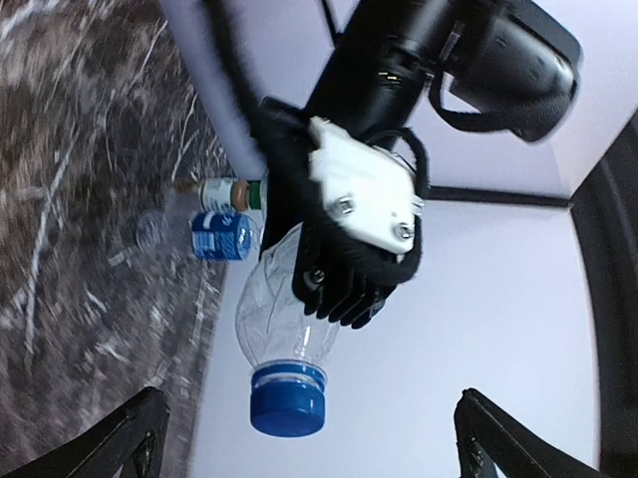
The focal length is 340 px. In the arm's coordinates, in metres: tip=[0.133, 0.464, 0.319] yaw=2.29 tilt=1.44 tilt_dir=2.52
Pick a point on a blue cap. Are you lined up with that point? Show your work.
Blue cap: at (287, 401)
Spot straight below the gripper: left of the image
Gap right in the image ≈ 0.018 m
Gap up in the image ≈ -0.012 m
Image right, in the arm's axes = (cos(yaw), sin(yaw)) = (cos(2.29), sin(2.29)) = (-0.659, 0.752)
Image up, in the arm's axes = (-sin(yaw), cos(yaw)) = (-0.752, -0.659)
Move = gap right × image right + gap up × image up = 0.018 × (-0.659, 0.752) + (-0.012) × (-0.752, -0.659) = (-0.003, 0.021) m
Goal = tip + move = (0.133, 0.464) + (-0.003, 0.021) = (0.130, 0.485) m
Distance to move = √((-0.003)² + 0.021²) = 0.021 m
Lined up (within 0.02 m)? 0.021 ≥ 0.02, so no
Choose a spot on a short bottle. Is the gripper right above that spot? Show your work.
Short bottle: at (221, 192)
Spot straight below the gripper: left of the image
Gap right in the image ≈ 0.384 m
Gap up in the image ≈ 0.035 m
Image right, in the arm's axes = (cos(yaw), sin(yaw)) = (cos(2.29), sin(2.29)) = (-0.659, 0.752)
Image up, in the arm's axes = (-sin(yaw), cos(yaw)) = (-0.752, -0.659)
Move = gap right × image right + gap up × image up = 0.384 × (-0.659, 0.752) + 0.035 × (-0.752, -0.659) = (-0.279, 0.266) m
Goal = tip + move = (0.133, 0.464) + (-0.279, 0.266) = (-0.146, 0.730) m
Distance to move = √((-0.279)² + 0.266²) = 0.385 m
Lined up (within 0.02 m)? 0.385 ≥ 0.02, so no
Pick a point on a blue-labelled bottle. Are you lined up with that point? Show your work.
Blue-labelled bottle: at (221, 236)
Spot straight below the gripper: left of the image
Gap right in the image ≈ 0.316 m
Gap up in the image ≈ -0.016 m
Image right, in the arm's axes = (cos(yaw), sin(yaw)) = (cos(2.29), sin(2.29)) = (-0.659, 0.752)
Image up, in the arm's axes = (-sin(yaw), cos(yaw)) = (-0.752, -0.659)
Move = gap right × image right + gap up × image up = 0.316 × (-0.659, 0.752) + (-0.016) × (-0.752, -0.659) = (-0.196, 0.248) m
Goal = tip + move = (0.133, 0.464) + (-0.196, 0.248) = (-0.063, 0.712) m
Distance to move = √((-0.196)² + 0.248²) = 0.316 m
Lined up (within 0.02 m)? 0.316 ≥ 0.02, so no
